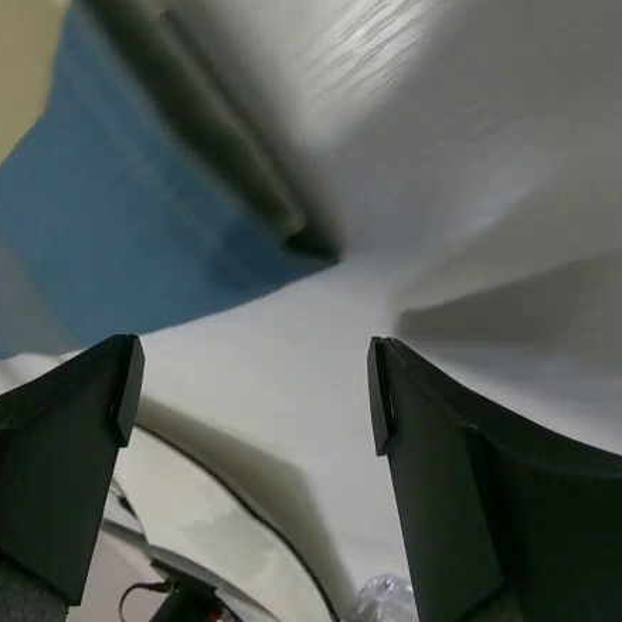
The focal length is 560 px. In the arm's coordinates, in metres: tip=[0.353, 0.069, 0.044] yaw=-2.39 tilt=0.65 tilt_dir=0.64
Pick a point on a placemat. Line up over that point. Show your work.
Placemat: at (92, 211)
Where the gripper would land: (308, 292)
Error right in the image ≈ -0.088 m
Error up in the image ≈ -0.006 m (as if seen from straight overhead; perspective puts the point's pixel above the landing spot)
Image right, in the arm's axes = (cos(yaw), sin(yaw)) = (cos(-2.39), sin(-2.39)) = (-0.731, -0.683)
Image up, in the arm's axes = (-sin(yaw), cos(yaw)) = (0.683, -0.731)
Move = error right × image right + error up × image up = -0.088 × (-0.731, -0.683) + (-0.006) × (0.683, -0.731) = (0.060, 0.064) m
Goal = tip + move = (0.353, 0.069) + (0.060, 0.064) = (0.413, 0.133) m
Length of the move = √(0.060² + 0.064²) = 0.088 m
Lined up to begin with (within 0.02 m)? 0.088 ≥ 0.02, so no
